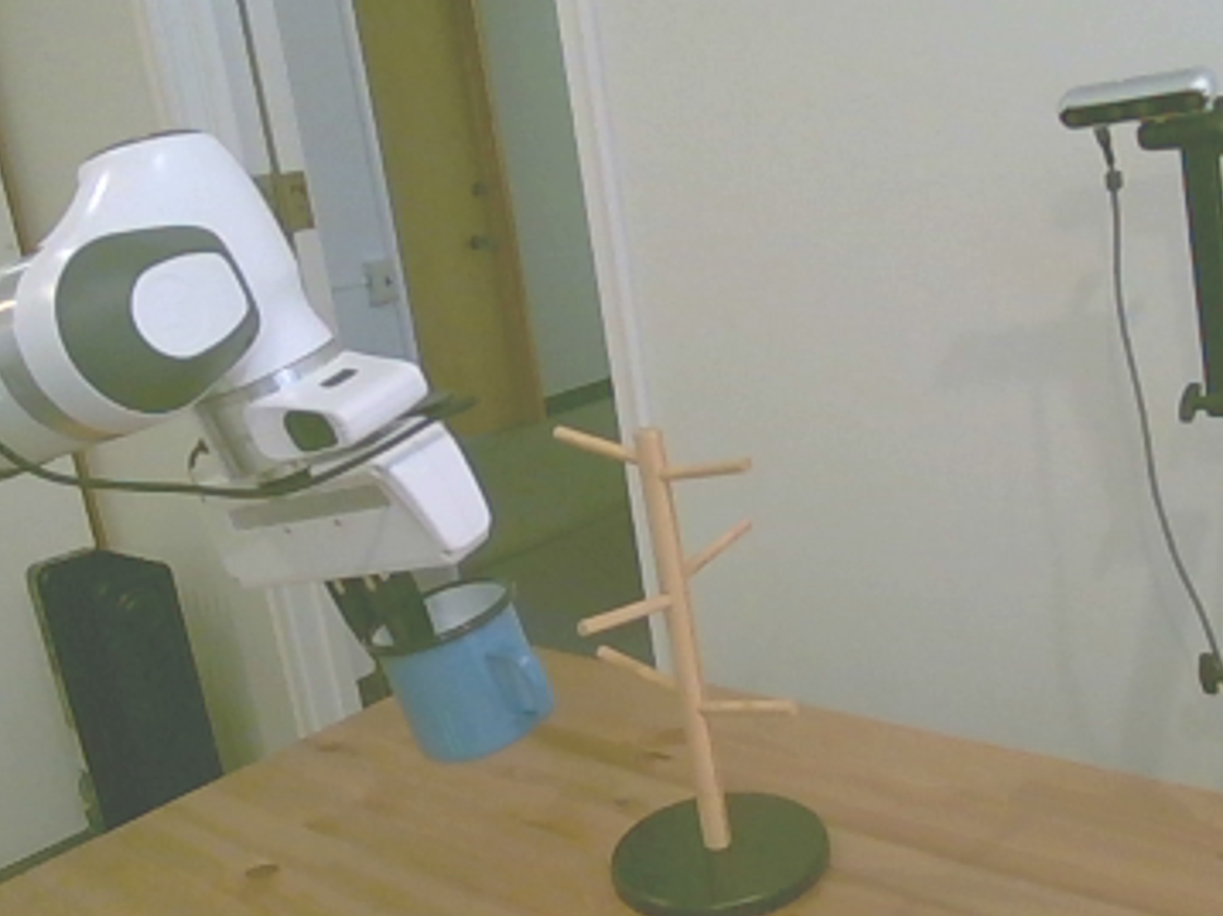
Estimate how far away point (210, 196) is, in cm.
68.1
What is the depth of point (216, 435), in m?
0.716
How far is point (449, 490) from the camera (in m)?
0.710
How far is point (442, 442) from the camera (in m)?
0.716
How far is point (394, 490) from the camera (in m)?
0.704
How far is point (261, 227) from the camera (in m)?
0.703
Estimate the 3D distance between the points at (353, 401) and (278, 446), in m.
0.051
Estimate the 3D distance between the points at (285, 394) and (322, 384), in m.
0.020
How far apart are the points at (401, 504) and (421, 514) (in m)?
0.017
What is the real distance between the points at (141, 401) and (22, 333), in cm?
5.8
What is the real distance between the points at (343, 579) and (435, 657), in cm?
7.2
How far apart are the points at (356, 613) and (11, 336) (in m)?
0.252
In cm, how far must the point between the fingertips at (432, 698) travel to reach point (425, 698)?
1.6
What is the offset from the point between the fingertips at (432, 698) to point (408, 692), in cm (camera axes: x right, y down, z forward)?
-1.2, -0.6, -1.1
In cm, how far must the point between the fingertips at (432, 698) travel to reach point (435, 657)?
2.8
